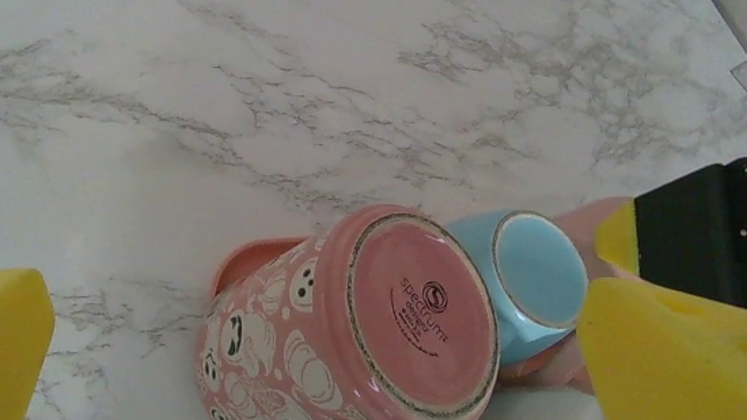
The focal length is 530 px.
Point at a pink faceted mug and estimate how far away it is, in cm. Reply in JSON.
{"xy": [356, 343], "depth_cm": 17.2}
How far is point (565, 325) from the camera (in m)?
0.24
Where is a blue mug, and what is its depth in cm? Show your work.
Position in the image: (527, 261)
Endpoints: (500, 211), (554, 343)
Span in the image = sqrt((554 - 500)**2 + (343 - 211)**2) = 143 px
Actual span ~ 6.2 cm
Distance = focal length * actual span / span in the image = 530 * 6.2 / 143 = 23.0 cm
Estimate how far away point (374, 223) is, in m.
0.20
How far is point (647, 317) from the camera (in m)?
0.08
